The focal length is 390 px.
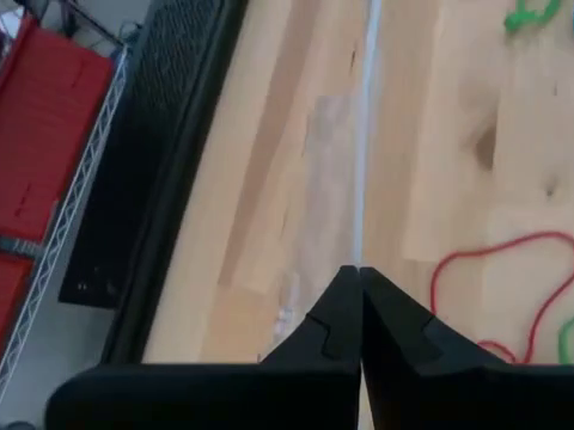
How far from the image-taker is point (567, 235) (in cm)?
17.5

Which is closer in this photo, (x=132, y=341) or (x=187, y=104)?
(x=132, y=341)

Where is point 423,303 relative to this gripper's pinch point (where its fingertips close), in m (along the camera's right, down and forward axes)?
(0.052, 0.028, 0.094)

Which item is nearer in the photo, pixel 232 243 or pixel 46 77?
pixel 232 243

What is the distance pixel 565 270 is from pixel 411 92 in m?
0.142

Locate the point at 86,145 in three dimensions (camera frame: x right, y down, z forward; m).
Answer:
(-0.528, -0.186, 1.088)

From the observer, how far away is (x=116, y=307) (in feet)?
0.993

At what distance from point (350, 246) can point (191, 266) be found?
0.424 feet

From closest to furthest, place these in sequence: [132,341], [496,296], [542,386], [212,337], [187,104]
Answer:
[542,386] < [496,296] < [212,337] < [132,341] < [187,104]

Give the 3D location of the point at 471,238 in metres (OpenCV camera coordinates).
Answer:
(0.099, 0.013, 0.199)

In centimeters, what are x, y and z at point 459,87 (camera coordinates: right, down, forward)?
(10.8, -8.0, 23.1)

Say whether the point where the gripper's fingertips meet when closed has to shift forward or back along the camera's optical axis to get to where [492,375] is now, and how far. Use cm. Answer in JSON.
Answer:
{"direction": "back", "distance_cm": 7.1}

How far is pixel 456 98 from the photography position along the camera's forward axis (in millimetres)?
230

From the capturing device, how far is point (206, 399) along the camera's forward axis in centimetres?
3.6

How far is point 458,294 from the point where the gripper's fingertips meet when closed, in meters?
0.112

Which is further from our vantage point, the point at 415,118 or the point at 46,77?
the point at 46,77

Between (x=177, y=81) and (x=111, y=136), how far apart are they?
0.158 metres

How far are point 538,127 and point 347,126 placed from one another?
119 millimetres

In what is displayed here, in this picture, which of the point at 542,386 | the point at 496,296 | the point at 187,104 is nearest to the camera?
the point at 542,386

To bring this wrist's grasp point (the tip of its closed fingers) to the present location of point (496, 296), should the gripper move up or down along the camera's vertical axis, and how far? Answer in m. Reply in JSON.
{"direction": "down", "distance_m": 0.021}

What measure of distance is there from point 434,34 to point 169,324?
0.278 meters

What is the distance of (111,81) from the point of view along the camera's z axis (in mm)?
1133

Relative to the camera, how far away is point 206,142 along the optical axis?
34.0 centimetres

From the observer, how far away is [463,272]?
195 millimetres

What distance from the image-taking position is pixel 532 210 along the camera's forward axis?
187mm

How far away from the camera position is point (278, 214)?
274 millimetres

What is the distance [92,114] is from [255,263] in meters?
1.017
